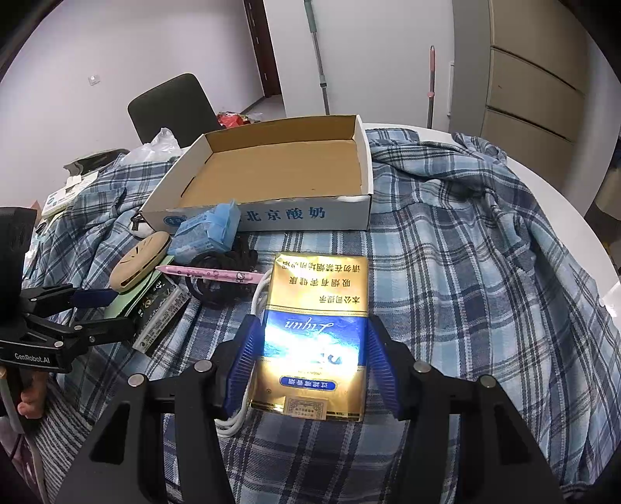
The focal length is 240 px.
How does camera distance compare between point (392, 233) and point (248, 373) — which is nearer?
point (248, 373)

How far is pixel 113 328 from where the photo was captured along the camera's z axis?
126 millimetres

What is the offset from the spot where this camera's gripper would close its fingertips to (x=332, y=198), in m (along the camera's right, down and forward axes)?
(0.017, -0.083, 0.049)

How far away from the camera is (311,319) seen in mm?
114

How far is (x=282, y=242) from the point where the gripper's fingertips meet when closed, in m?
0.098

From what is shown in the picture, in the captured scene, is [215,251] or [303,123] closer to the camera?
[215,251]

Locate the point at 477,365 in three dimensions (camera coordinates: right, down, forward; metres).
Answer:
(0.109, 0.069, 0.115)

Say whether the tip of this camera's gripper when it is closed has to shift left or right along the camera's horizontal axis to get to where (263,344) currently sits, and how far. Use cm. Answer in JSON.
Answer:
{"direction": "left", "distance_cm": 2.4}

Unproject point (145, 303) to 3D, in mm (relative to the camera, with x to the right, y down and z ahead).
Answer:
(-132, 36, 157)

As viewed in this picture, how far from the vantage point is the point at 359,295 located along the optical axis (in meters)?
0.117

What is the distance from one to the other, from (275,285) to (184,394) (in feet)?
0.248

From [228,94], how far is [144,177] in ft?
9.934

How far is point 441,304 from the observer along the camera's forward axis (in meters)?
0.148

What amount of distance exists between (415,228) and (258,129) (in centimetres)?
26.2

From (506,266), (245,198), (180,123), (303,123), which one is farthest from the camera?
(180,123)

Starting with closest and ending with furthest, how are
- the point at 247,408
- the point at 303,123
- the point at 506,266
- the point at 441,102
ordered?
the point at 247,408 → the point at 506,266 → the point at 303,123 → the point at 441,102

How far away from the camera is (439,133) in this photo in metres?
0.338

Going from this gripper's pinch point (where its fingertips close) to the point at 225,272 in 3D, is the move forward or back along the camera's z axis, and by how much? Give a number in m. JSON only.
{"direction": "forward", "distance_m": 0.030}

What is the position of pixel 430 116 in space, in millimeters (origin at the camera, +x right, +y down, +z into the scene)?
(513, -601, 782)

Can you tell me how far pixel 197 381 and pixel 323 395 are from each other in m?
0.057

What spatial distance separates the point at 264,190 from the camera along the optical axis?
0.259 m

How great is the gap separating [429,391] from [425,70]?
1378 mm

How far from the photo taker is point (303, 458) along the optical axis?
0.102m

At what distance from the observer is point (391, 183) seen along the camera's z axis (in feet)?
0.801

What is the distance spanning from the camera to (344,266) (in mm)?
126

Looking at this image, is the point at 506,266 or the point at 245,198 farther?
the point at 245,198

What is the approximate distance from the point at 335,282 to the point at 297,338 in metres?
0.034
